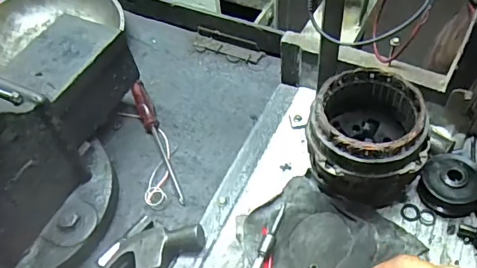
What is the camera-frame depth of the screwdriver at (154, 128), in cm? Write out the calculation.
Edge pixels: (134, 82), (183, 205)
Real size parallel to the image plane ≈ 19.3 cm
Apparent size = sqrt((183 - 134)^2 + (205 - 82)^2) = 132 px
Focal length ≈ 470 px
Distance from the camera = focal length * real size / apparent size = 470 * 19.3 / 132 = 68.7 cm
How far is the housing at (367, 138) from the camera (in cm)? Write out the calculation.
Edge pixels: (374, 67), (374, 208)
Real size parallel to the image plane ≈ 16.7 cm
Apparent size = 208 - 67 = 141 px
Distance from the camera = focal length * real size / apparent size = 470 * 16.7 / 141 = 55.7 cm
